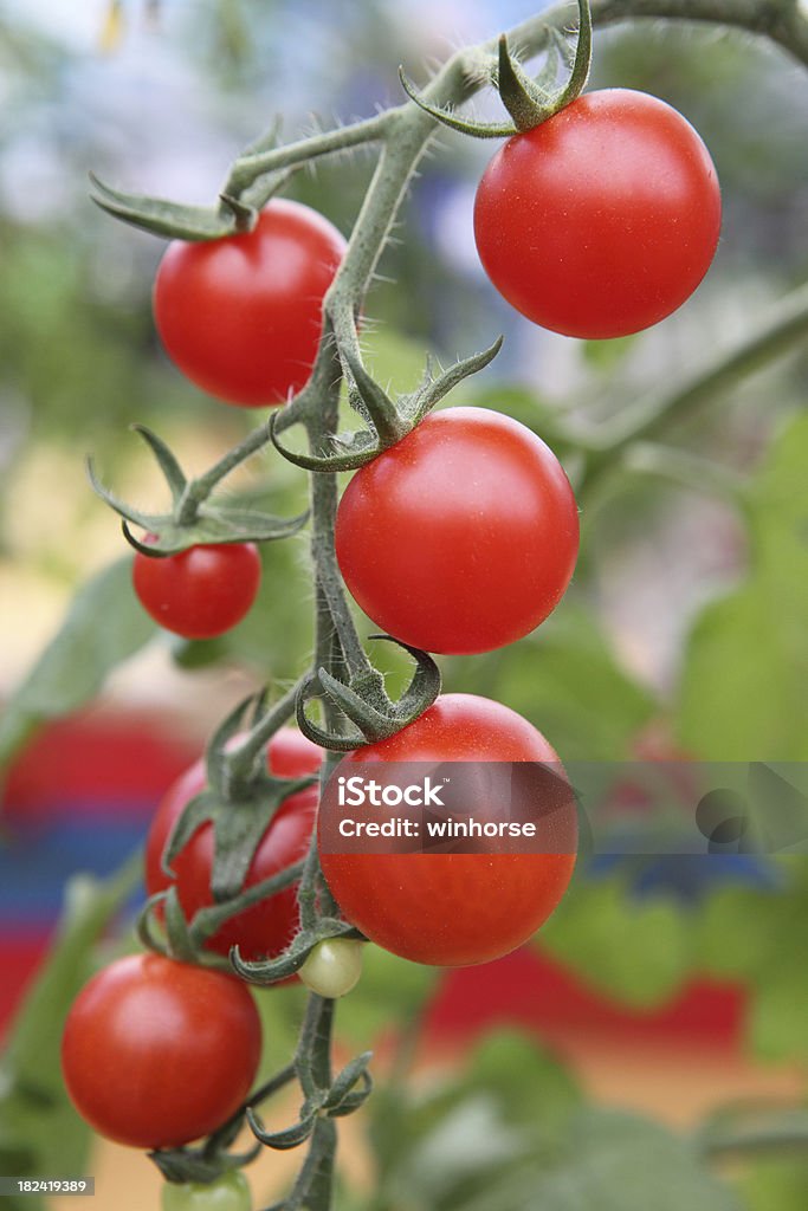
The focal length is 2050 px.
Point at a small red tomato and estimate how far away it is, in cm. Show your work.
Location: (456, 880)
Edges: (432, 963), (474, 697)
Apparent size = sqrt((474 - 432)^2 + (963 - 697)^2) = 269 px
True size: about 2.9 cm
Depth = focal length * true size / apparent size = 2050 * 2.9 / 269 = 22.1 cm
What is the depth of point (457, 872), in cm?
21.8
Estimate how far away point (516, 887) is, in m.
0.220
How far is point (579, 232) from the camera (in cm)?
22.2
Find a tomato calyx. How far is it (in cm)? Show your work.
Location: (233, 833)
Edges: (185, 958), (289, 694)
Apparent size = sqrt((289 - 185)^2 + (958 - 694)^2) = 284 px
True size: about 3.4 cm
Depth = focal length * true size / apparent size = 2050 * 3.4 / 284 = 24.5 cm
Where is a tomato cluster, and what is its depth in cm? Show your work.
Location: (409, 572)
Edges: (163, 1200), (579, 98)
Apparent size = sqrt((579 - 163)^2 + (1200 - 98)^2) = 1178 px
True size: about 12.9 cm
Depth = focal length * true size / apparent size = 2050 * 12.9 / 1178 = 22.4 cm
